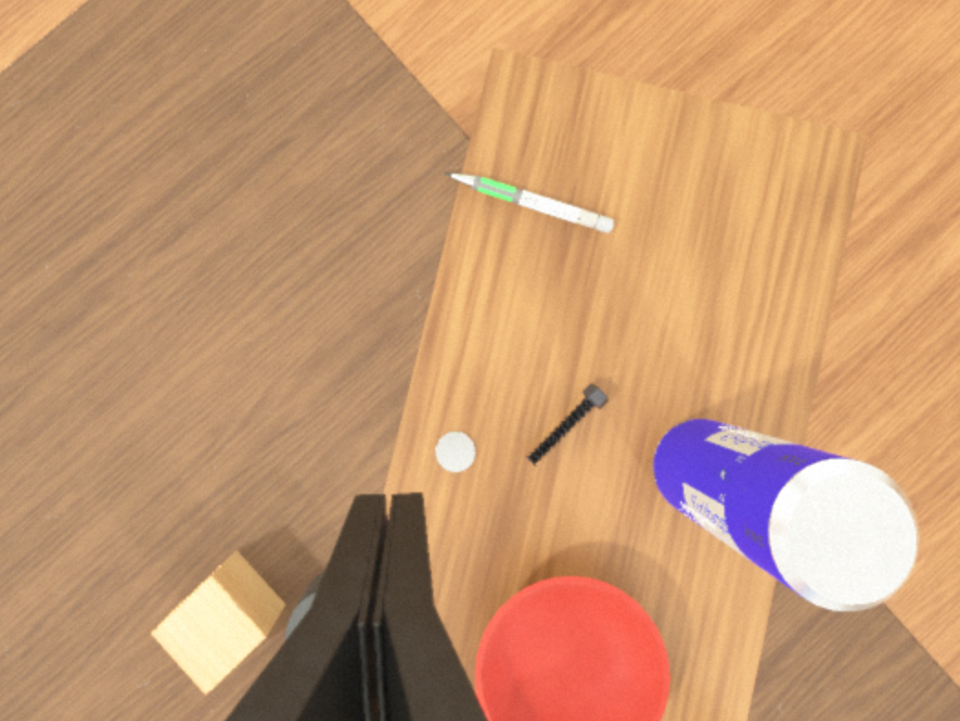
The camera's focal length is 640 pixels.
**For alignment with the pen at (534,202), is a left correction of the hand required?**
no

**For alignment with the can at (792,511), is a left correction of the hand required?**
no

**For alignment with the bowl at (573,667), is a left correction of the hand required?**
no

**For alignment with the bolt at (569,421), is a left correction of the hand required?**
no

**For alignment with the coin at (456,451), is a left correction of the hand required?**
no

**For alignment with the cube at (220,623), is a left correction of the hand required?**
yes

